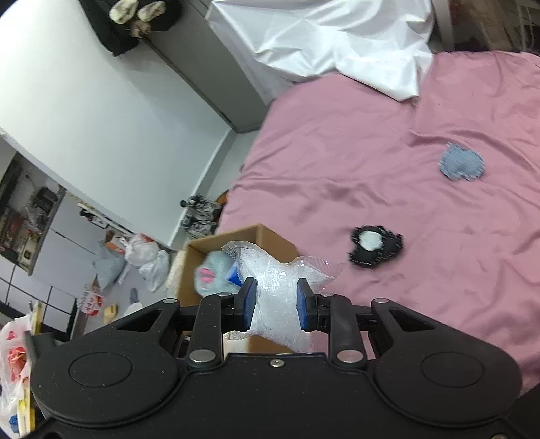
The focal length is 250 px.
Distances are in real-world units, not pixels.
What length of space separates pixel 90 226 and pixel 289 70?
2.14m

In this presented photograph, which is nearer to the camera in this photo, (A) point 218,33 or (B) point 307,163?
(B) point 307,163

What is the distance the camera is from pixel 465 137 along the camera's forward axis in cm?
26.2

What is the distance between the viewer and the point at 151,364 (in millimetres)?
49

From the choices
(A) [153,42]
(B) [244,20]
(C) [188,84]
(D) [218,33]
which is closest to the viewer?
(B) [244,20]

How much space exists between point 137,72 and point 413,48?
1.31 m

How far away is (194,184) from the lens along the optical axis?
1.42 m

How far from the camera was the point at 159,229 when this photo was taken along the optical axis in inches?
49.72

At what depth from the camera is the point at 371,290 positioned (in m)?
0.27

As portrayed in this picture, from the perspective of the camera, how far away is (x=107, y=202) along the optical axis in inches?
40.55

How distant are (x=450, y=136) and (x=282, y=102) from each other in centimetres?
42.2

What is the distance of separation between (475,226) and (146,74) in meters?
1.52

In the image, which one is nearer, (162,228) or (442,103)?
(442,103)

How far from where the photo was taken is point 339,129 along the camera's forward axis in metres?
0.42

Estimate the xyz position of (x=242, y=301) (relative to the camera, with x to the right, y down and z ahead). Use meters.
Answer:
(-0.014, 0.033, 0.100)

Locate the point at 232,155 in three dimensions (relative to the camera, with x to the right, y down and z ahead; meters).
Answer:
(-0.278, -0.418, 1.531)

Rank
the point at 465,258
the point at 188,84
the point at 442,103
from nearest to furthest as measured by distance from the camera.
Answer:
the point at 465,258, the point at 442,103, the point at 188,84

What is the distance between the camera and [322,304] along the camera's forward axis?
96 mm

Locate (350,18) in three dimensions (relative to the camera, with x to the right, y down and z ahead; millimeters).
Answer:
(195, -536, 481)

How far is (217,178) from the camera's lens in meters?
1.49

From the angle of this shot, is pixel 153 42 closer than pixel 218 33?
No

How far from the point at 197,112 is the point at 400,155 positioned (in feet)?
4.53

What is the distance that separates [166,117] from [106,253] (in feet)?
3.84
